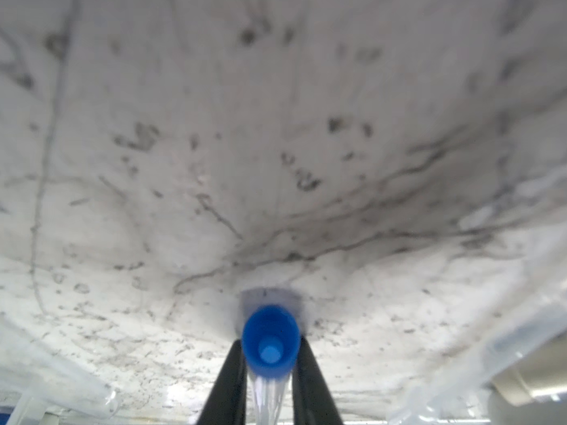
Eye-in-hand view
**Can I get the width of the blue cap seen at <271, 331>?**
17 mm

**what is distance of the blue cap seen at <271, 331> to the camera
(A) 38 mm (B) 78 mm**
B

